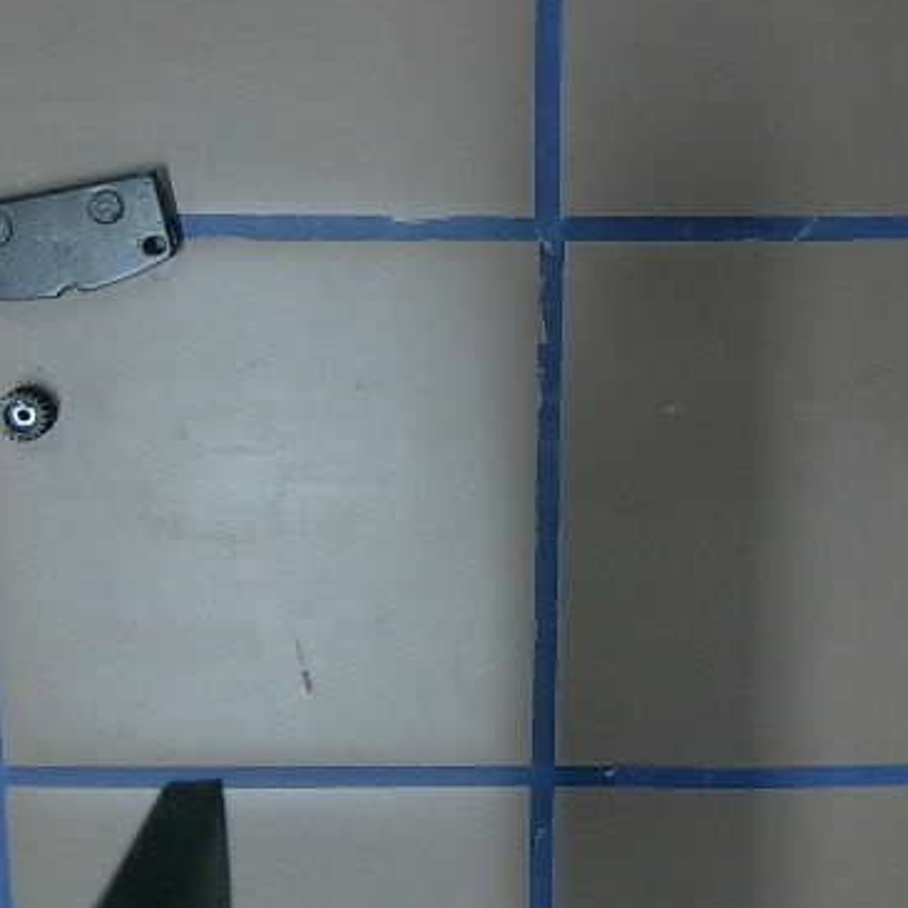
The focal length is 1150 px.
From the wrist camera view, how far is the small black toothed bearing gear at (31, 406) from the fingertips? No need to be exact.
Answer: I'd put it at 37 cm.
